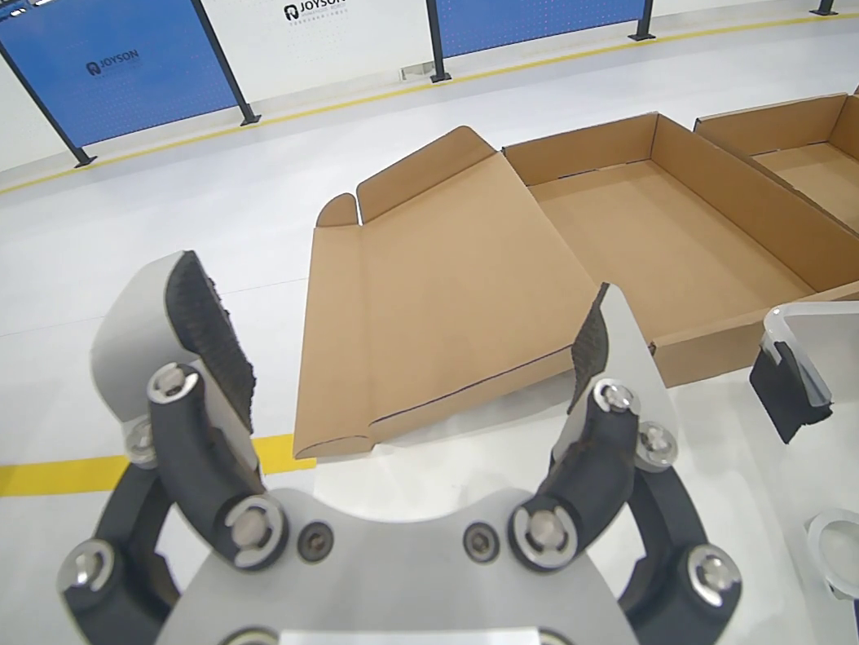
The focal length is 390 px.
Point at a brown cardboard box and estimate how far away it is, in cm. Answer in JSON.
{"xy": [462, 289], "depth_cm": 36.9}
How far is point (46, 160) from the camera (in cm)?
281.9
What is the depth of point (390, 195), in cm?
52.0
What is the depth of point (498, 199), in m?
0.430
